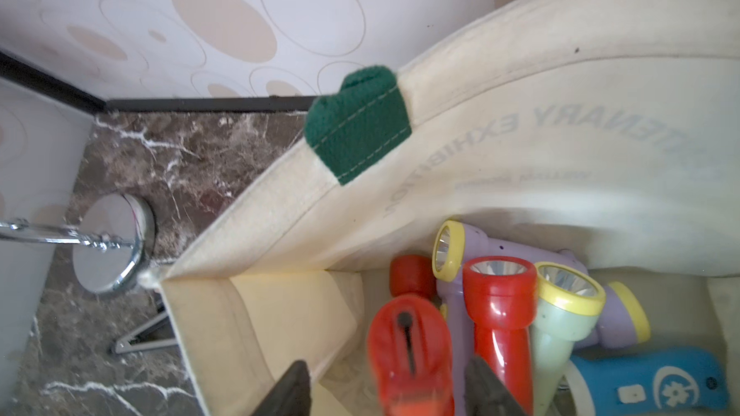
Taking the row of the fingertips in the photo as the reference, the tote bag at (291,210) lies above it.
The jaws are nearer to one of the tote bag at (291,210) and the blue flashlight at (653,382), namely the tote bag.
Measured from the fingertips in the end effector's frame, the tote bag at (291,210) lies 4.0 centimetres to the left, 3.9 centimetres up and 3.9 centimetres forward.
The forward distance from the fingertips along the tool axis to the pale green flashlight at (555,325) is 6.8 centimetres.
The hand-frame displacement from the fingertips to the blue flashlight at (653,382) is 19.2 centimetres to the right, 10.2 centimetres down and 6.9 centimetres forward.
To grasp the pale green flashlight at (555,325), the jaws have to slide right.
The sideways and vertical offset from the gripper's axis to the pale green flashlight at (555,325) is 10.7 centimetres to the right and 5.0 centimetres down.
